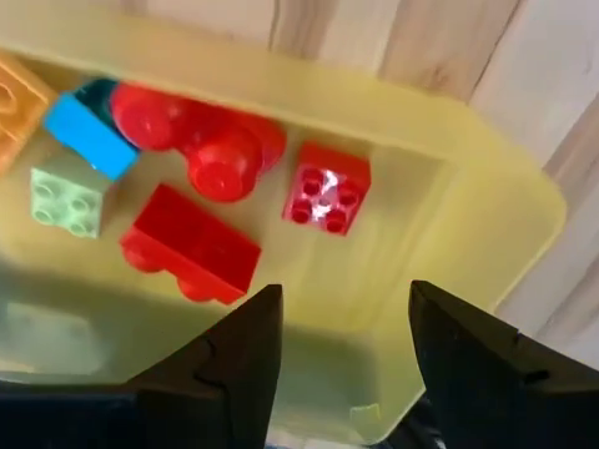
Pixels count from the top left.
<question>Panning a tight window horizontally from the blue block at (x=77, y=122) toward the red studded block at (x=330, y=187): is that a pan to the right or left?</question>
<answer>right</answer>
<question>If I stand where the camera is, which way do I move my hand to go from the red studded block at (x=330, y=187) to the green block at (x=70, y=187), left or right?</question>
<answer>left</answer>
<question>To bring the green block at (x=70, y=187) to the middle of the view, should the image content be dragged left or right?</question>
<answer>right</answer>
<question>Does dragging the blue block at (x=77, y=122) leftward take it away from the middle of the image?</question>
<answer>yes</answer>
